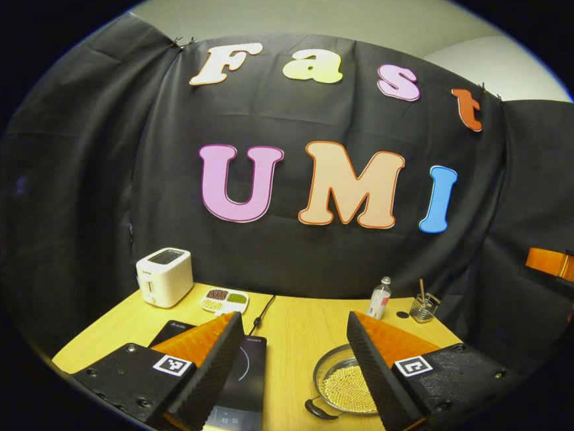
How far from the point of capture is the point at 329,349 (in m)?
0.443

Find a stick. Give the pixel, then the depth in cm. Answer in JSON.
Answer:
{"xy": [421, 286], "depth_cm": 60.5}

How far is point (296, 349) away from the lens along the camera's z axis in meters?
0.440

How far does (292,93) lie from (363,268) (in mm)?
760

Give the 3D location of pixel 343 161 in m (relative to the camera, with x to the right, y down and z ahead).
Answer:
(0.181, -0.200, 0.644)

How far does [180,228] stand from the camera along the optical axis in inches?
27.41

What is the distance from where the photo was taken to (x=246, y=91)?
0.648m

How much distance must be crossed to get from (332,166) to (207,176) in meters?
0.418

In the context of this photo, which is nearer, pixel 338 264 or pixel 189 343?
pixel 189 343

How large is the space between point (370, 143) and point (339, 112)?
16.3cm

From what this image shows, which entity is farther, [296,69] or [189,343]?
[296,69]

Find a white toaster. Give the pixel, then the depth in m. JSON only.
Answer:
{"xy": [164, 277], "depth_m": 0.510}

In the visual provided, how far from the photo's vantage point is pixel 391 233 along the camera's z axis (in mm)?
675

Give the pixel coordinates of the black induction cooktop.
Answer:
(243, 382)

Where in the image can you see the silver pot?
(343,385)

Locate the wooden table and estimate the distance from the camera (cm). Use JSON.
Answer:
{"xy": [296, 329], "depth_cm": 52.8}

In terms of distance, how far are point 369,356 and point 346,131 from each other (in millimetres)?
707

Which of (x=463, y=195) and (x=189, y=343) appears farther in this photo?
(x=463, y=195)

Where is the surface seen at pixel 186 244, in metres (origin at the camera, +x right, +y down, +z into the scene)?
(-0.370, 0.117, 0.702)

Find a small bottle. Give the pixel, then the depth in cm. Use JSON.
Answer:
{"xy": [379, 298], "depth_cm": 55.0}

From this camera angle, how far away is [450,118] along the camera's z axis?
614 millimetres

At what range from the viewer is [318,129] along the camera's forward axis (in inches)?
25.31

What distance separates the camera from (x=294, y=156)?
2.135 ft
